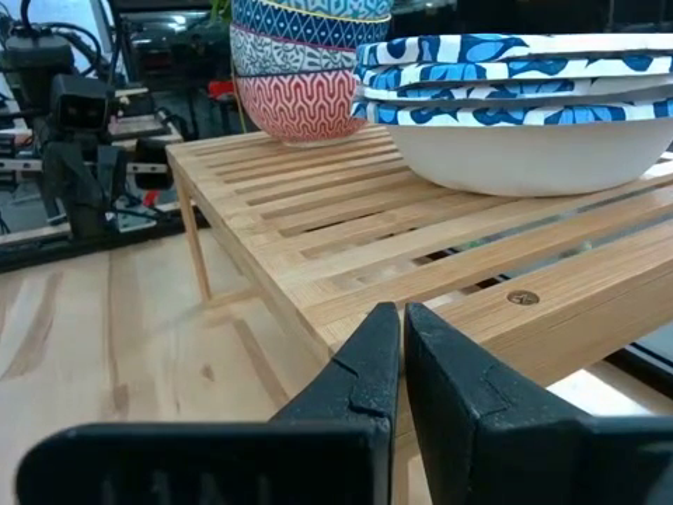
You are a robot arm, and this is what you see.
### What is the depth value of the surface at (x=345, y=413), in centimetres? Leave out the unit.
6.0

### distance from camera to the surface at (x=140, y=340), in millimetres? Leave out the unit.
408

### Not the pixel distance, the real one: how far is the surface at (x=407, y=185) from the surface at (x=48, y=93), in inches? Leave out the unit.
17.6

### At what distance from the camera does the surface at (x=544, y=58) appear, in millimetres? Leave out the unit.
150

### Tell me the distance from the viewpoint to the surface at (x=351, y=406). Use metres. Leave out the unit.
0.061

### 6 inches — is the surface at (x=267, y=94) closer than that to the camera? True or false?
false

